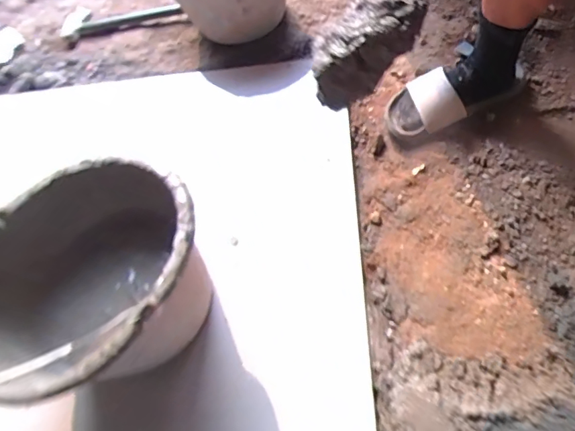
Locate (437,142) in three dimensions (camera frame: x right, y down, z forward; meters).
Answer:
(0.261, -0.126, 0.793)

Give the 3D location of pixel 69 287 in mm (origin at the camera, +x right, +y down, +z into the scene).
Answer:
(-286, 92, 754)

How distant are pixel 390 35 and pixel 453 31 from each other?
1.792 ft

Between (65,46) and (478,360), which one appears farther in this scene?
(65,46)

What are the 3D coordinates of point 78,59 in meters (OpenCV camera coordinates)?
(-0.401, -0.317, 1.034)

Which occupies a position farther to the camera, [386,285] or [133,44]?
[133,44]

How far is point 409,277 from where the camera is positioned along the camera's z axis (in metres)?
0.722

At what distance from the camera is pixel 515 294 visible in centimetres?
68.0

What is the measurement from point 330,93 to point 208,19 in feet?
1.845

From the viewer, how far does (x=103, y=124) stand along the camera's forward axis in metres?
1.104

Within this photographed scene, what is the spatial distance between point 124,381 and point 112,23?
745 mm

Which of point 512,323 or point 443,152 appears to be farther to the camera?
point 443,152

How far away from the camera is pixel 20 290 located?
713 mm

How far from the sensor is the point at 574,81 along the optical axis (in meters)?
0.784

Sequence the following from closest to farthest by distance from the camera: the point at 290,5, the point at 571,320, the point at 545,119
the point at 571,320
the point at 545,119
the point at 290,5

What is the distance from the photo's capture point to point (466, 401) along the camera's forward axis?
0.632 meters

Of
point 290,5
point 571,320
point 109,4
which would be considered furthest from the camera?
point 109,4

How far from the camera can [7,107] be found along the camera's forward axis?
1090 millimetres

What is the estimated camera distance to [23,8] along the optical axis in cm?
117.8

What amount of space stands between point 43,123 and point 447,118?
838 millimetres

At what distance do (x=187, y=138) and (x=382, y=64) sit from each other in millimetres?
819

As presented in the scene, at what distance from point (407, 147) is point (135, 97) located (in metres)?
0.605

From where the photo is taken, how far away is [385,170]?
0.805 m
